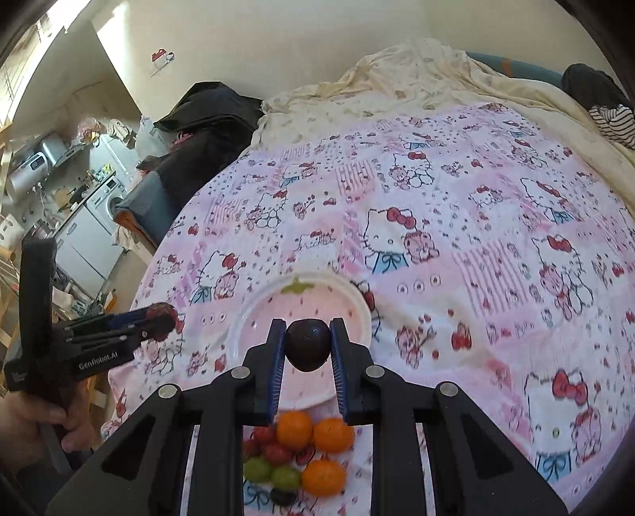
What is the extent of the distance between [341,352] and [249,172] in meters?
0.709

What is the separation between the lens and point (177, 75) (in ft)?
3.514

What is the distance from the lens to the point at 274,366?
83 mm

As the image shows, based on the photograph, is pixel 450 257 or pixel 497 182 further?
pixel 497 182

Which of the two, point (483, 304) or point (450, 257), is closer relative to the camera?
point (483, 304)

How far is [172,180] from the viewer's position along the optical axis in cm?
63.6

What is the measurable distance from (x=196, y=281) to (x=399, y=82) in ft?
4.018

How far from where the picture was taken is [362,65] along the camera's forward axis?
964 mm

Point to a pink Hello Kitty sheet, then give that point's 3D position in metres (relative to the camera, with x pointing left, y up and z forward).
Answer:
(456, 246), at (-0.205, 0.024, 0.293)

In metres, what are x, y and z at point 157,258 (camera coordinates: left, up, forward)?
(0.349, 0.014, 0.493)

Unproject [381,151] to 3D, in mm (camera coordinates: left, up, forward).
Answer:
(-175, 266, 519)

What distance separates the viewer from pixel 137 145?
0.924 m

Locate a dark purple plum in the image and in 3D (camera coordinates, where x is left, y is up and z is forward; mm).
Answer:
(308,345), at (0, -37, 108)

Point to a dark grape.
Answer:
[282,497]

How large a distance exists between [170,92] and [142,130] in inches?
22.51

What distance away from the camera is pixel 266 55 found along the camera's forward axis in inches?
42.30

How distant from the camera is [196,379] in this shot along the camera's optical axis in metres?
0.312

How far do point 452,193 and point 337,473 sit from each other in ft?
1.432

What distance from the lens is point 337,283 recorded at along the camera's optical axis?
33.7cm

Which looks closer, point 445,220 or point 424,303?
point 424,303
